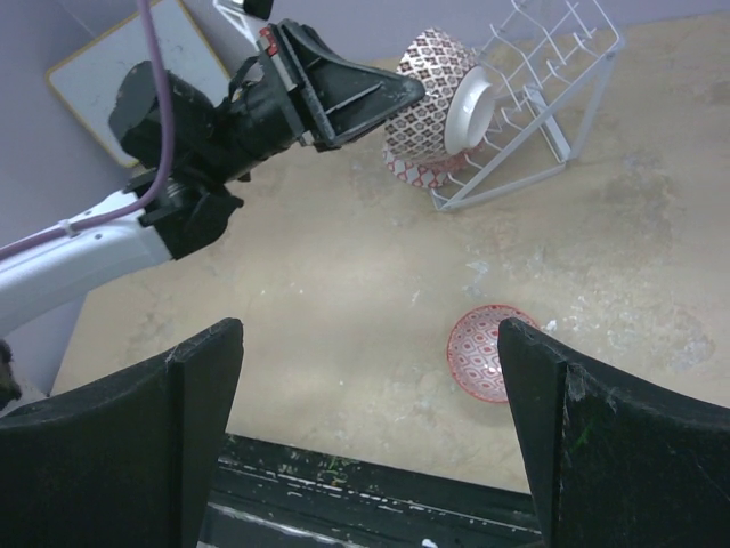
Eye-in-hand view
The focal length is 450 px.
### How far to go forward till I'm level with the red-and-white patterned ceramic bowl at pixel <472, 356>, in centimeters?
20.0 cm

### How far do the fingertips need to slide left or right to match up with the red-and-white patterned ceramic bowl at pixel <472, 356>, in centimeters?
right: 12.9 cm

